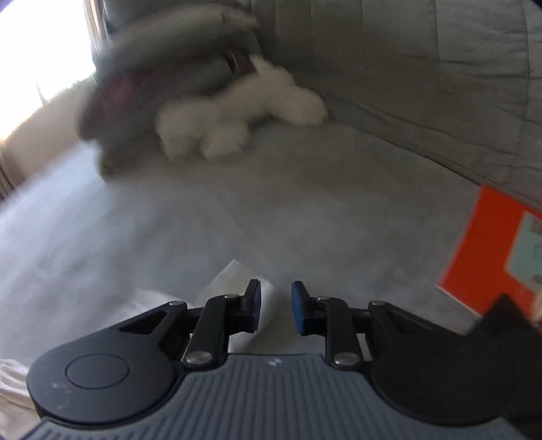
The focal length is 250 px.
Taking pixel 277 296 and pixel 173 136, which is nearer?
pixel 277 296

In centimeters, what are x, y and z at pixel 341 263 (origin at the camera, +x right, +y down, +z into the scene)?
(5.9, 3.4, 21.2)

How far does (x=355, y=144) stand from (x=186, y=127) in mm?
284

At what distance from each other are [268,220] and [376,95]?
0.278 metres

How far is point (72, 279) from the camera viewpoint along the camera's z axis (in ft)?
0.902

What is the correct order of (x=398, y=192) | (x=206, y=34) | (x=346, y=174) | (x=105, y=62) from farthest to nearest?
(x=206, y=34), (x=105, y=62), (x=346, y=174), (x=398, y=192)

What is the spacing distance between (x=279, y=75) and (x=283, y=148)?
0.163m

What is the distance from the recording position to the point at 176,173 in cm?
41.4

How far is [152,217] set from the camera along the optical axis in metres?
0.334

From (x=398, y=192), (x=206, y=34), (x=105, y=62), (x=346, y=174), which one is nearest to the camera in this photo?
(x=398, y=192)

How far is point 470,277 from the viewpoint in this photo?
0.162 meters

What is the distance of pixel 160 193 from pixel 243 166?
143 mm

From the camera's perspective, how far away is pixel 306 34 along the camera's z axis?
44.3cm

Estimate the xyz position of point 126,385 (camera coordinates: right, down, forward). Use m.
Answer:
(-0.033, 0.036, 0.041)

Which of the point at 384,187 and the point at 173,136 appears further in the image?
the point at 173,136

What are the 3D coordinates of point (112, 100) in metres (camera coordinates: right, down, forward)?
(-0.377, -0.292, 0.449)

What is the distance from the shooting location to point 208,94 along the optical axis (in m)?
0.559

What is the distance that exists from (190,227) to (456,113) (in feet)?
1.250

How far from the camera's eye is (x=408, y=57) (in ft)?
0.930

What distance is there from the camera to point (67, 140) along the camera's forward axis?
165.1 centimetres

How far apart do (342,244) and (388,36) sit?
352mm

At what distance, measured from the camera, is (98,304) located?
23.5 cm

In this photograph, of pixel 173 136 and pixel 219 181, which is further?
pixel 173 136
